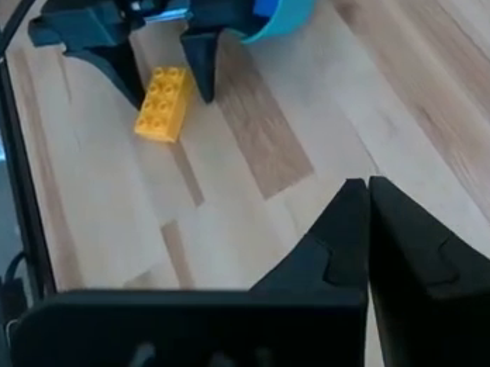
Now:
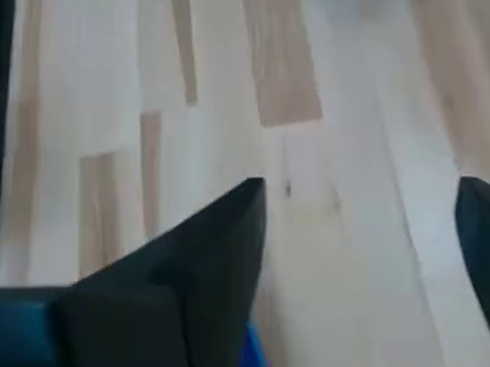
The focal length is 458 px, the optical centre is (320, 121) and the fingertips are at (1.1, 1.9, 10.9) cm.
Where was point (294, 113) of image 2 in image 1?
[289, 176]
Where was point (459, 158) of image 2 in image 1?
[449, 157]
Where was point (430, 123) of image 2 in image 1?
[412, 135]
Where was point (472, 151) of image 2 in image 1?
[458, 146]
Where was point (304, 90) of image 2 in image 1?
[291, 153]
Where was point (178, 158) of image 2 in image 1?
[203, 254]
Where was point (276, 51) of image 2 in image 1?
[256, 127]
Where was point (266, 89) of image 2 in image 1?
[259, 165]
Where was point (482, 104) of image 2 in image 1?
[453, 100]
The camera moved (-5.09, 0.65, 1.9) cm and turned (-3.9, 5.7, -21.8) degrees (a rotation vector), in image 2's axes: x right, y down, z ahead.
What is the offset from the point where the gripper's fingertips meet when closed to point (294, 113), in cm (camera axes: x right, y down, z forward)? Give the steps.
Same point in image 1: (289, 176)
Lens distortion: small
With the camera's turn undone = (289, 176) rotated by (3.9, -5.7, 21.8) degrees = (232, 122)
Disparity in x = 232 - 294 = -62 px
Pixels from centre = 232 - 320 = -88 px
Depth = (focal length × move right - pixels from centre × move ahead) / disparity = (458 × (-5.09) - (-88) × 1.9) / (-62) = (-2331.22 - (-167.2)) / (-62) = -2164.02 / (-62) = 34.9 cm
Right of the camera = (x - centre x) × depth / focal length = (294 - 320) × 34.9 / 458 = -2.0 cm
Down from the camera = (y - centre y) × depth / focal length = (113 - 121) × 34.9 / 458 = -0.6 cm
From the fingertips = (right, down, depth) - fingertips = (-2.0, -0.6, 34.9) - (1.1, 1.9, 10.9) = (-3.1, -2.5, 24.0) cm
Is that point where the fingertips would close? no
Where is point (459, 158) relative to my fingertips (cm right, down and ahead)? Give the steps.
Same point in image 1: (449, 157)
Lens distortion: small
With the camera's turn undone = (449, 157) rotated by (3.9, -5.7, 21.8) degrees = (385, 162)
Disparity in x = 385 - 459 = -74 px
Pixels from centre = 385 - 320 = 65 px
Depth = (focal length × move right - pixels from centre × move ahead) / disparity = (458 × (-5.09) - 65 × 1.9) / (-74) = (-2331.22 - 123.5) / (-74) = -2454.72 / (-74) = 33.2 cm
Right of the camera = (x - centre x) × depth / focal length = (459 - 320) × 33.2 / 458 = 10.1 cm
Down from the camera = (y - centre y) × depth / focal length = (158 - 121) × 33.2 / 458 = 2.7 cm
From the fingertips = (right, down, depth) - fingertips = (10.1, 2.7, 33.2) - (1.1, 1.9, 10.9) = (9.0, 0.8, 22.3) cm
Is that point where the fingertips would close? no
